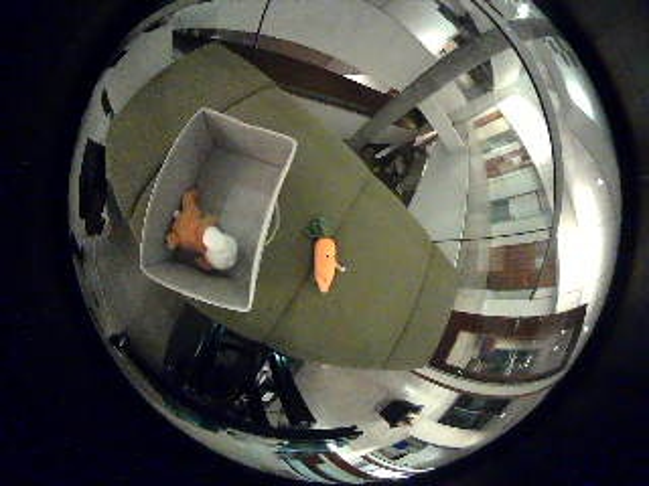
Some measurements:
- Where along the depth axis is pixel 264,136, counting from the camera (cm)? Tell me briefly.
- About 27.6cm from the camera.
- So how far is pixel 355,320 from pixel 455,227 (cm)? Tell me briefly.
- Close to 273.6cm.
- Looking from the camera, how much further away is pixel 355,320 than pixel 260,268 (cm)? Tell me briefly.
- Estimated 10.3cm.
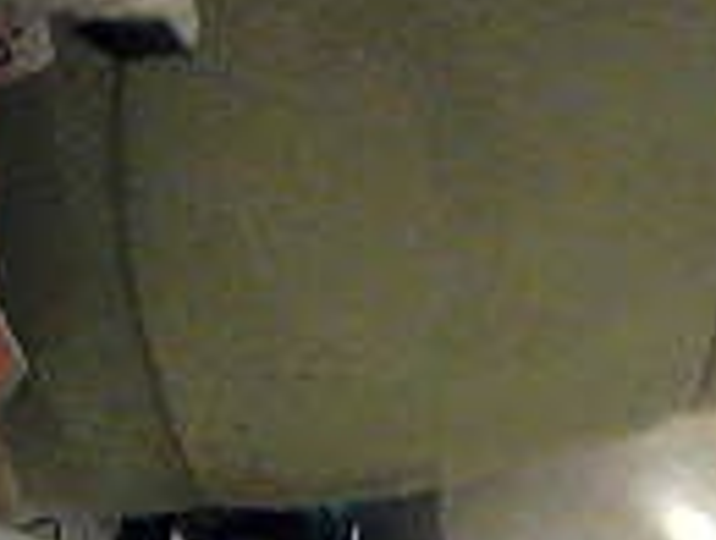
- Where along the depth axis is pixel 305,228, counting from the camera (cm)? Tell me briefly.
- About 30.6cm from the camera.
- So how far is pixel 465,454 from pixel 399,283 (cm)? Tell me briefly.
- Close to 18.6cm.
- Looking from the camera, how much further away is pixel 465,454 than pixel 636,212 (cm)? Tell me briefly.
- Estimated 7.6cm.
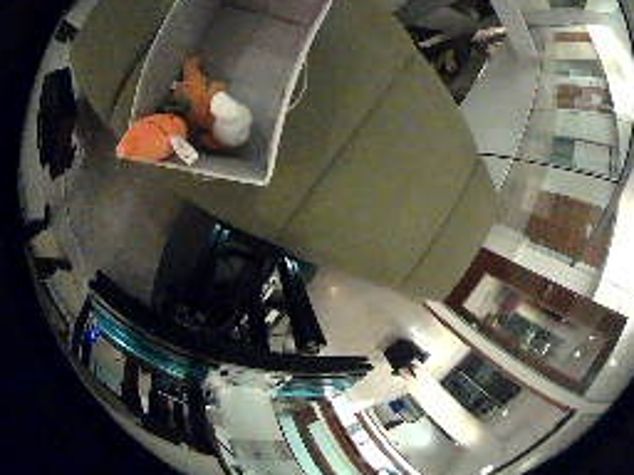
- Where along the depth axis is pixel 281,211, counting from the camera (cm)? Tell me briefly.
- About 46.9cm from the camera.
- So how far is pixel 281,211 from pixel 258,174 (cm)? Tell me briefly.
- Close to 18.6cm.
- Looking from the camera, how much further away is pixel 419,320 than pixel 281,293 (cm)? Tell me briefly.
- Estimated 127.4cm.
